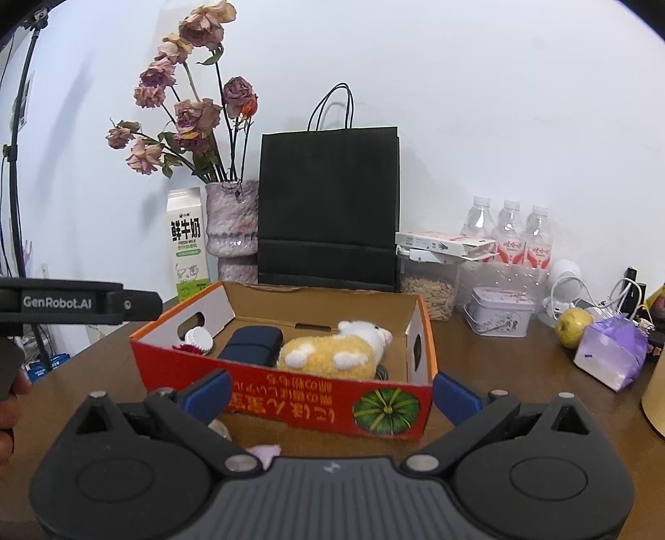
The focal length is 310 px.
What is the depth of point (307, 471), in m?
0.05
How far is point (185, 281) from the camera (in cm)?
57.0
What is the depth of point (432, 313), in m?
0.52
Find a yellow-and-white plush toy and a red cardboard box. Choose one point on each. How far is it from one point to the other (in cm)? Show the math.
Yellow-and-white plush toy: pixel (352, 353), depth ≈ 29.0 cm
Red cardboard box: pixel (393, 407), depth ≈ 25.0 cm
Offset across the image ≈ 5.4 cm
Depth offset = 29.0 - 25.0 = 4.0 cm
Distance = √(offset across the image² + depth offset²) = √(5.4² + 4.0²) = 6.7 cm
